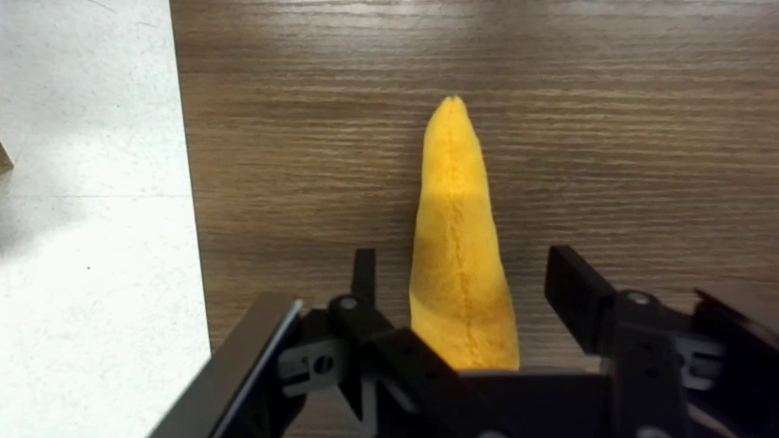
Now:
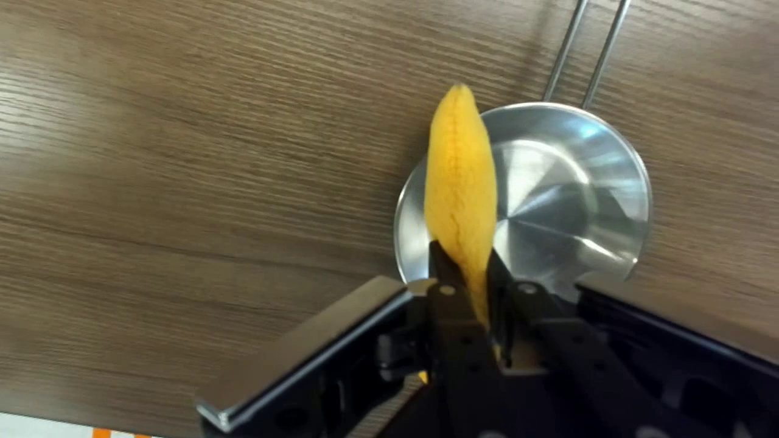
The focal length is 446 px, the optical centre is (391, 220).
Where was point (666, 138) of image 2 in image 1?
out of view
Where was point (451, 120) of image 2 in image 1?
moved
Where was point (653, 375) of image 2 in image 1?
on the gripper
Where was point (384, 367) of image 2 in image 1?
on the gripper
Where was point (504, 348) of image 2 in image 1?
on the gripper
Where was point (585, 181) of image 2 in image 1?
out of view
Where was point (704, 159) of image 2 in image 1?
out of view
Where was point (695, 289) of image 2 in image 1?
out of view
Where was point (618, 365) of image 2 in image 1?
on the gripper
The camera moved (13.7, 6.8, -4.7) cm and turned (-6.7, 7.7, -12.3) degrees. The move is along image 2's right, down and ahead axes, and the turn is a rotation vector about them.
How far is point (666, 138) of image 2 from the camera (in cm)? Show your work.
In image 1: out of view, so can't triangulate
Estimated depth ~ 24.7 cm
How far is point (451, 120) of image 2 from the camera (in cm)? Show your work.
In image 1: it moved, so can't triangulate
Estimated depth ~ 16.1 cm
